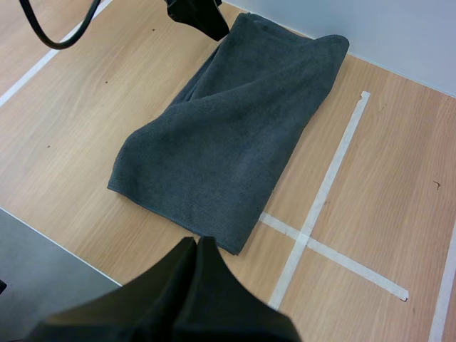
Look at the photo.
**I'm curious how wide the dark grey towel at (203, 167) is.
A) 3in
B) 7in**
B) 7in

**Taking depth into account, what's the distance between the dark grey towel at (203, 167) and the white tape strip at (27, 76)?
A) 12in
B) 7in**
A) 12in

